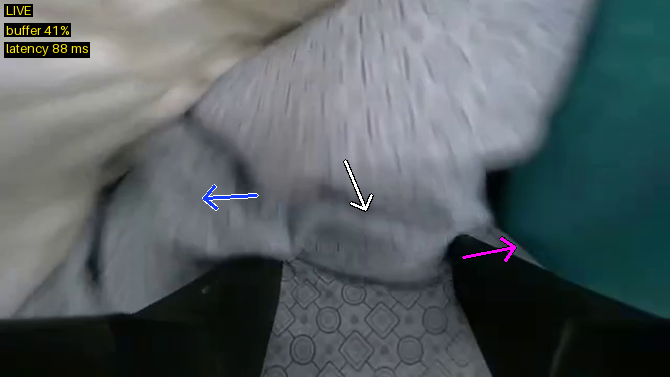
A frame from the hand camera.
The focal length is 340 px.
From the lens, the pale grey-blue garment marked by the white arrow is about 0.091 m away.
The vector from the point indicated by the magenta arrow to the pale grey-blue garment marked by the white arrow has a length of 0.049 m.
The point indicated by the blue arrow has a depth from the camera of 0.092 m.
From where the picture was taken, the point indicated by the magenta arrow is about 0.103 m away.
